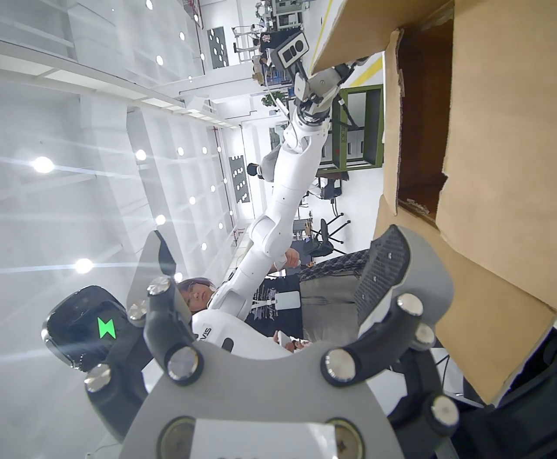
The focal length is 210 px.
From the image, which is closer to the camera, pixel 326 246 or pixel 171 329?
pixel 171 329

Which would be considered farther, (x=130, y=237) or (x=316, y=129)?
(x=130, y=237)

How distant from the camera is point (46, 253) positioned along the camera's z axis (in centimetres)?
291.2

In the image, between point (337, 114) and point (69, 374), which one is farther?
point (69, 374)

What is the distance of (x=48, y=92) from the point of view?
2993 mm

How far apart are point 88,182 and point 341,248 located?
181.88 inches

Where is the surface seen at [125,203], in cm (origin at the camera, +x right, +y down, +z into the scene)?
(-291.5, -40.3, 419.0)

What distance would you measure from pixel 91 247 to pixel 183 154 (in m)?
3.108

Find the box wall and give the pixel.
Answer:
(491,216)

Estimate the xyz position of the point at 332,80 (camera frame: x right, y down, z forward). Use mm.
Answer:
(109, -244, 340)

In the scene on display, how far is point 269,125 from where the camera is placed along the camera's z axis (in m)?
6.133

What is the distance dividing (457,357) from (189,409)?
0.939ft

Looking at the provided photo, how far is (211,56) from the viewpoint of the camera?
562.3 centimetres

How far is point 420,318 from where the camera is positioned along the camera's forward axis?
0.212 feet

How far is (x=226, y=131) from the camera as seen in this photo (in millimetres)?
6598

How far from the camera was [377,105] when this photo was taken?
157.5 cm

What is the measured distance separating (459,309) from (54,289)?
4.485 m

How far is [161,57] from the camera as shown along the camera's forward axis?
452.0cm
